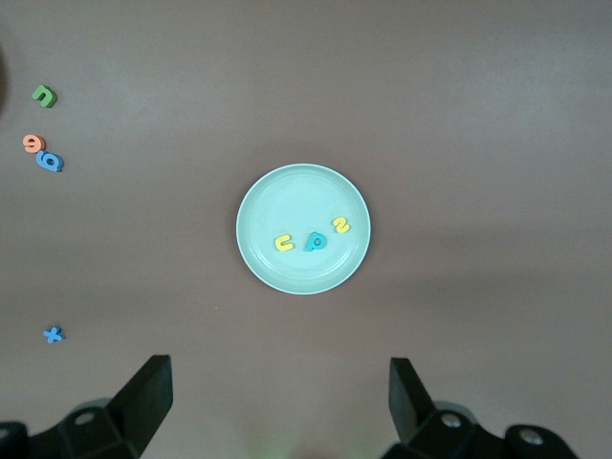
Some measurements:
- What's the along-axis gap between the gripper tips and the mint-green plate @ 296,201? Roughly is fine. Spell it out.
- forty centimetres
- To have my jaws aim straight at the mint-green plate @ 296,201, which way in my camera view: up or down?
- up
